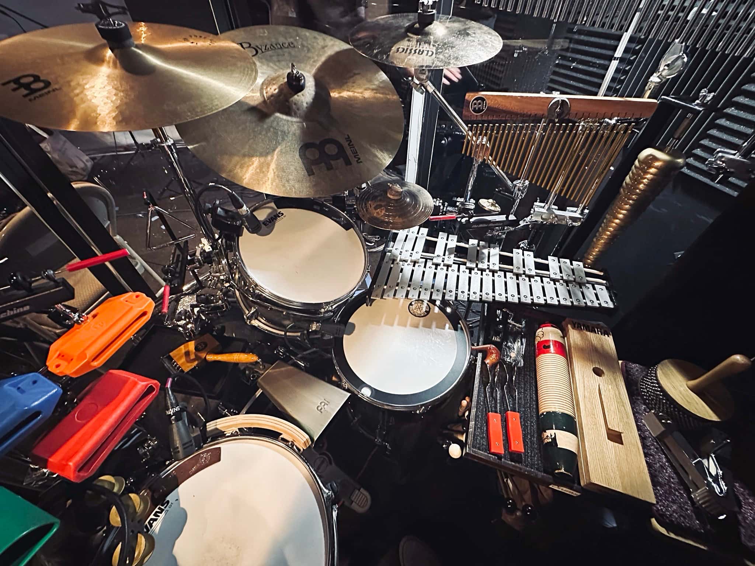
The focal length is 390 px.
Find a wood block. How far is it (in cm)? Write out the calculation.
Location: (604, 415)
Opposite edges: (581, 321), (625, 493)
Size in pixels = √((625 − 581)² + (493 − 321)²) = 178 px
Actual size ≈ 33.2 cm
Depth = focal length × actual size ÷ size in pixels = 390 × 33.2 ÷ 178 = 72.7 cm
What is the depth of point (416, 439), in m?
0.939
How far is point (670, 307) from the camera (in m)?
0.836
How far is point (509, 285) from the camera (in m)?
0.875
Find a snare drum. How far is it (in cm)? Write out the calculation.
Location: (297, 263)
Opposite edges: (247, 321), (343, 213)
Size in pixels = √((343 − 247)² + (321 − 213)²) = 144 px
Actual size ≈ 29.8 cm
Depth = focal length × actual size ÷ size in pixels = 390 × 29.8 ÷ 144 = 80.7 cm
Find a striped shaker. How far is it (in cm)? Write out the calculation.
Location: (556, 402)
Opposite edges: (546, 324), (563, 476)
Size in pixels = √((563 − 546)² + (476 − 324)²) = 153 px
Actual size ≈ 29.3 cm
Depth = focal length × actual size ÷ size in pixels = 390 × 29.3 ÷ 153 = 74.7 cm
